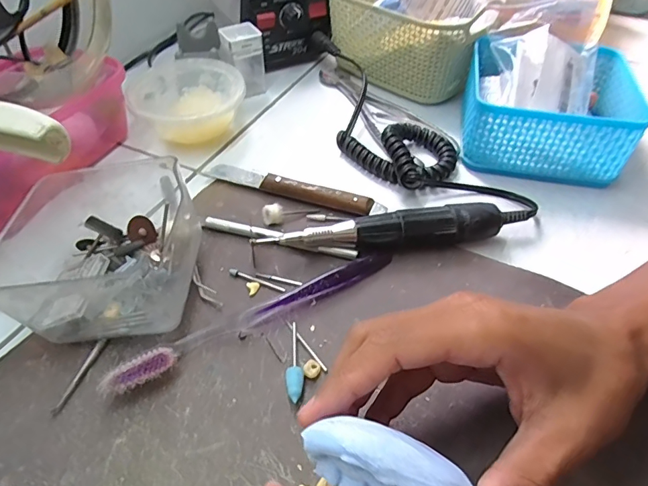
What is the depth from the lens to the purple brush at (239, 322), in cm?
28.0
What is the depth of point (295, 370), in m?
0.256
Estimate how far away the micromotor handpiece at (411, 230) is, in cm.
32.1
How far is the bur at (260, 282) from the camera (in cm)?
30.4
